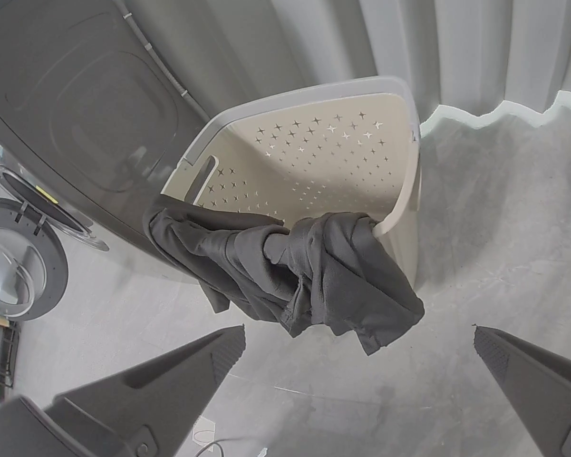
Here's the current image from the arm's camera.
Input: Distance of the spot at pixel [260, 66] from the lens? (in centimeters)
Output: The spot at pixel [260, 66] sits about 62.3 cm away.
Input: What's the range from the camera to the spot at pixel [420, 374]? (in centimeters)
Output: The spot at pixel [420, 374] sits about 37.6 cm away.
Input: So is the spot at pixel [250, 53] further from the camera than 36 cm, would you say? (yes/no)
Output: Yes.
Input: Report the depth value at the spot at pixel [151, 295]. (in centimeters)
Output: 89.6 cm or so.
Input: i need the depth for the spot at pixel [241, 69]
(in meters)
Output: Maybe 0.635 m.
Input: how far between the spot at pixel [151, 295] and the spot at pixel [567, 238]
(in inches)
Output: Estimated: 49.4 in.
